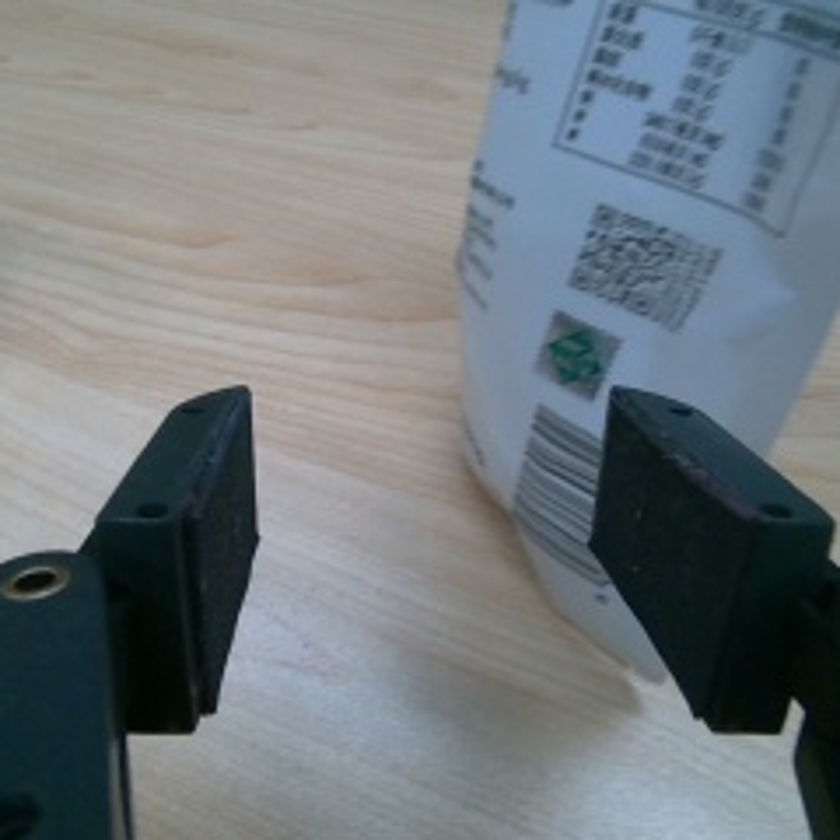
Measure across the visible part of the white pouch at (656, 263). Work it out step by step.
Actual span ≈ 6.3 cm
Edge pixels: (473, 176), (821, 342)
Span in pixels = √((821 - 473)² + (342 - 176)²) = 386 px
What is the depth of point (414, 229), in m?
0.274
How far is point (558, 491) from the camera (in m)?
0.140
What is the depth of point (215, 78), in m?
0.365
